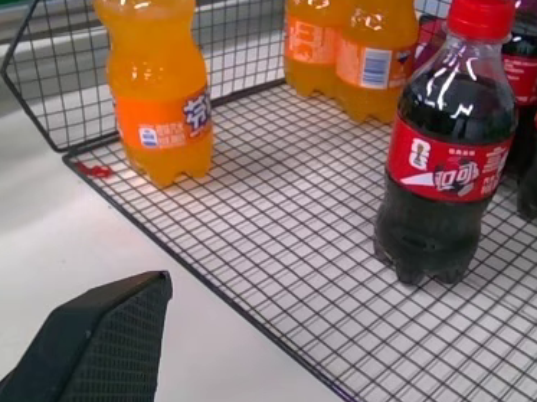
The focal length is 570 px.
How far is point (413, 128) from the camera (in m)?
0.281
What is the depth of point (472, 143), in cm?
27.3
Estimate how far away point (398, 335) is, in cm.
30.9
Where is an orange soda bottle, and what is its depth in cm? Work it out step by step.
Position in the image: (144, 2)
Edge pixels: (110, 54), (192, 39)
Span in pixels = sqrt((192 - 110)^2 + (54 - 39)^2) = 83 px
Actual span: about 5.0 cm
Distance from the camera = focal length * actual span / span in pixels = 570 * 5.0 / 83 = 34.3 cm
